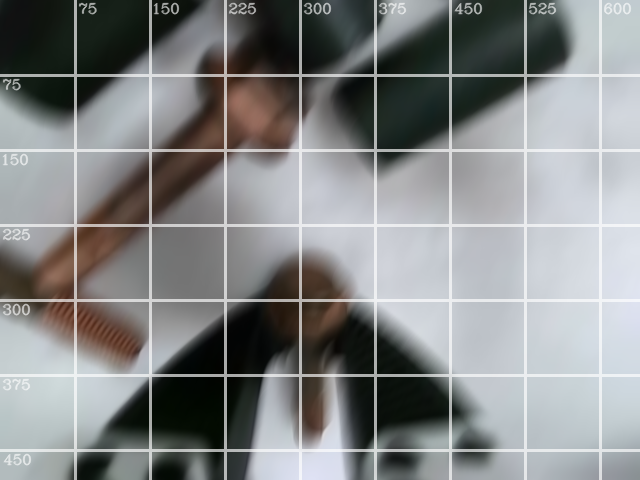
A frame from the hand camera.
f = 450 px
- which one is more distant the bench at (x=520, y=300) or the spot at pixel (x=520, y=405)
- Of the bench at (x=520, y=300) and the spot at pixel (x=520, y=405), the one farther from the camera is the spot at pixel (x=520, y=405).
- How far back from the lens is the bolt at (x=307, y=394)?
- The depth of the bolt at (x=307, y=394) is 13.2cm.
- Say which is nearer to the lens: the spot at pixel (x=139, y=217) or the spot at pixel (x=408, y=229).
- Looking at the spot at pixel (x=139, y=217) and the spot at pixel (x=408, y=229), the camera sits closer to the spot at pixel (x=139, y=217).
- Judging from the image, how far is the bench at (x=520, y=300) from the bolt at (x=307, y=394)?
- The actual distance between the bench at (x=520, y=300) and the bolt at (x=307, y=394) is close to 6.9cm.
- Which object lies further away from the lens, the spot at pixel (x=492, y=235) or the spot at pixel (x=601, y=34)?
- Ranking the spot at pixel (x=492, y=235) and the spot at pixel (x=601, y=34) by depth, the farther comes out as the spot at pixel (x=492, y=235).
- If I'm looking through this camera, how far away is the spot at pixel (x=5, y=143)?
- The spot at pixel (x=5, y=143) has a depth from the camera of 9.6cm.
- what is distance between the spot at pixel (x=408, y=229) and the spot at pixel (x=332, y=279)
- The distance separating the spot at pixel (x=408, y=229) and the spot at pixel (x=332, y=279) is roughly 2.4cm.
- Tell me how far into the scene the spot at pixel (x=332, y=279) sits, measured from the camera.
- The scene depth at the spot at pixel (x=332, y=279) is 11.2cm.
